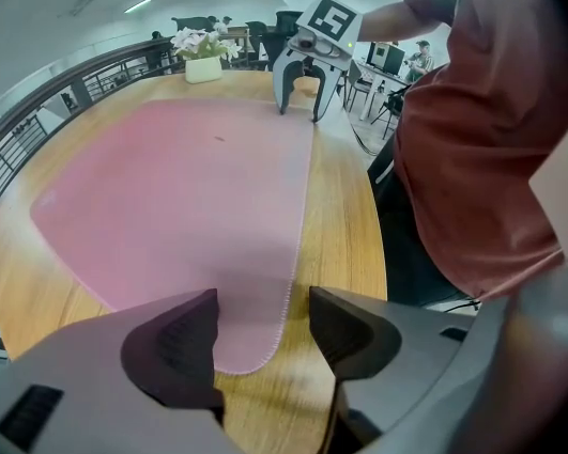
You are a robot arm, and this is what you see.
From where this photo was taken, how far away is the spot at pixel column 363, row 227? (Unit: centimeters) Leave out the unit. 15.9
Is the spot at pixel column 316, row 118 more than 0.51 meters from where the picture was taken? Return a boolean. False
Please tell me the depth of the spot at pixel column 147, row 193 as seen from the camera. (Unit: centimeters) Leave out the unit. 13.1
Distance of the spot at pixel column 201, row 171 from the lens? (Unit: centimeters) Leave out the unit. 15.7
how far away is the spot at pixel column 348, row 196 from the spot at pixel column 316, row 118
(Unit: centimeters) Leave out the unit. 16.7
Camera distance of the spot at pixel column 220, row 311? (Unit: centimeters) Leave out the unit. 10.6
